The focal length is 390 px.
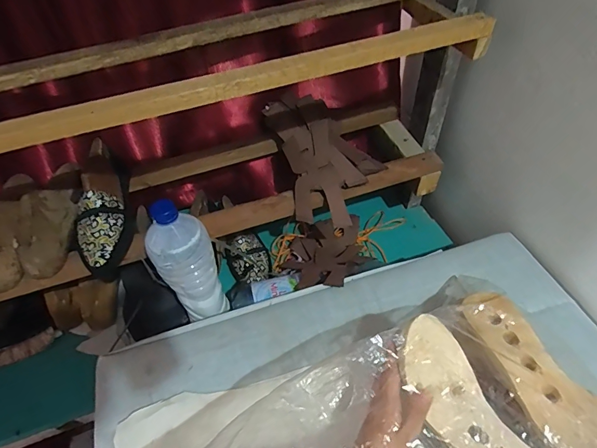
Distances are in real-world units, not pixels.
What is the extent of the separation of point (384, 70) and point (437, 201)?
0.304 m

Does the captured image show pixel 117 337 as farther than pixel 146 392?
Yes

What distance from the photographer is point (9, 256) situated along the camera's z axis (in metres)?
0.547

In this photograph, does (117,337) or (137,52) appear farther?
(117,337)

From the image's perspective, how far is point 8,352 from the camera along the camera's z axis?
686 millimetres

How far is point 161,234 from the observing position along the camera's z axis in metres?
0.514

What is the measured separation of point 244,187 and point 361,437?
60.1cm

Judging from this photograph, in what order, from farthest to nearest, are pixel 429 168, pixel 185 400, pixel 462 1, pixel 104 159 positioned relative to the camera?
pixel 429 168 → pixel 104 159 → pixel 462 1 → pixel 185 400

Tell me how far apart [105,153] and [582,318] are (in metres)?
0.785

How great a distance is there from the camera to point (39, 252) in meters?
0.540

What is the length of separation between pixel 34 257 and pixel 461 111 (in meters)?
0.730

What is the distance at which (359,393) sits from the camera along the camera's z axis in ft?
1.245

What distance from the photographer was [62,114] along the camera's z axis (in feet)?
1.333

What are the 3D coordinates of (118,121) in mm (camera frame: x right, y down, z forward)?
(-195, -111, 419)

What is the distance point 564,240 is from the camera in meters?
0.591

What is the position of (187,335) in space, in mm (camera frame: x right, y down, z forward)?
(-161, 162, 562)

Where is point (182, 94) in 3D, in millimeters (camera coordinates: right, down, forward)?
(-126, -141, 422)

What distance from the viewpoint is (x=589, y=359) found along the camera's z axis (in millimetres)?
519

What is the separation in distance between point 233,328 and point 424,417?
286 mm

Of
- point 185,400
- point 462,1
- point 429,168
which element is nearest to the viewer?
point 185,400

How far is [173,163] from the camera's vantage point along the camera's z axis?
73.2cm

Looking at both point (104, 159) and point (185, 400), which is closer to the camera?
point (185, 400)

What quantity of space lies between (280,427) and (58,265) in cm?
42.5
